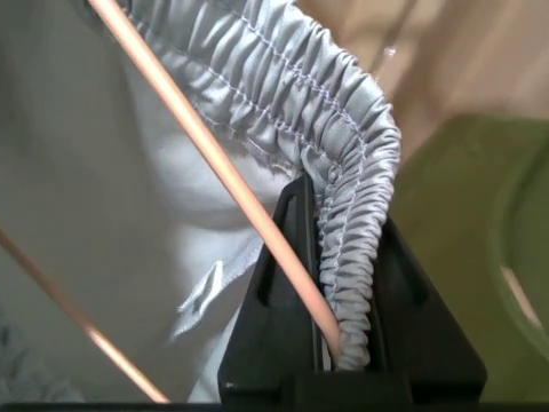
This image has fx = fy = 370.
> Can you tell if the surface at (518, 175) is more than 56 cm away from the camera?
No
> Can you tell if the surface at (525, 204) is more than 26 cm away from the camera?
Yes
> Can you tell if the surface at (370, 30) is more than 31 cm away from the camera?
Yes
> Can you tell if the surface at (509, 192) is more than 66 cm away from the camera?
No
